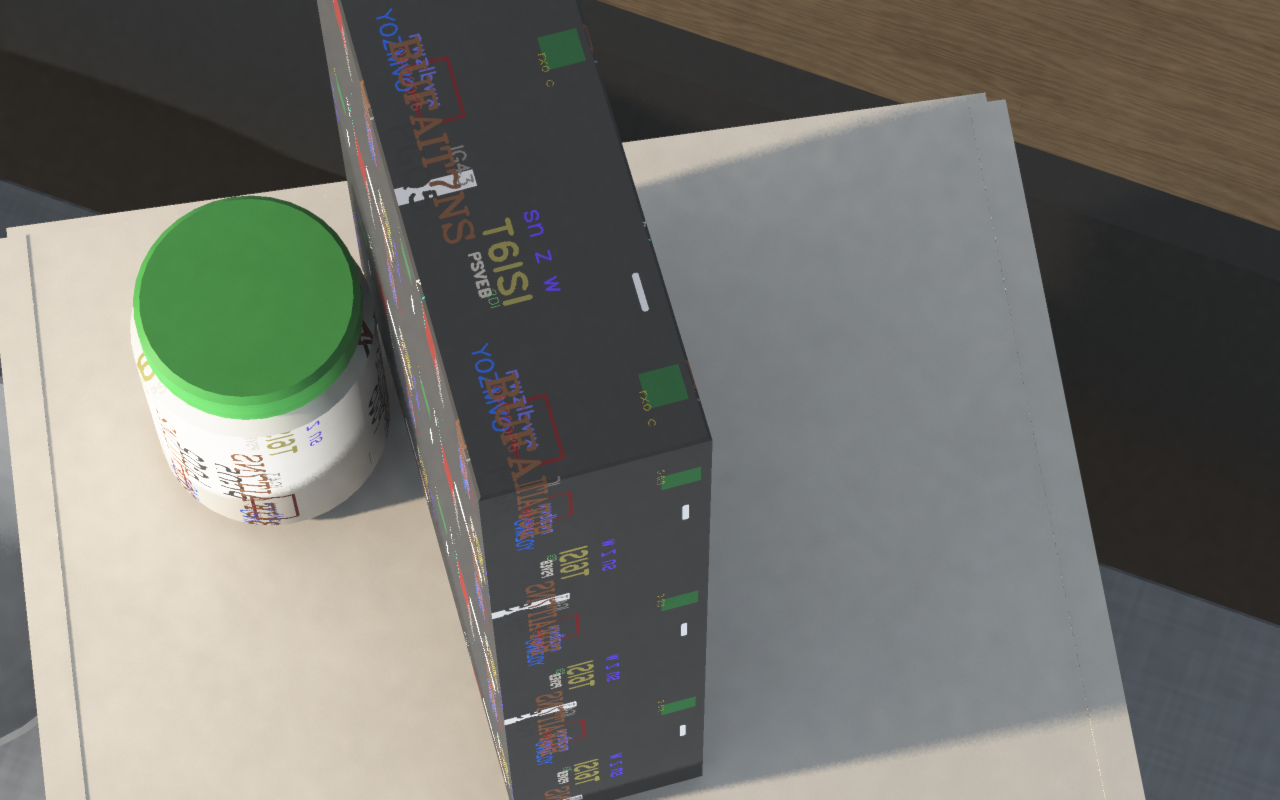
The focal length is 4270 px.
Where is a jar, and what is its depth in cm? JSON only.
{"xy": [260, 360], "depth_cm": 121.0}
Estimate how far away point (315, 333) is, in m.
1.212
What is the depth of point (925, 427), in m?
1.309
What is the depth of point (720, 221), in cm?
133.4
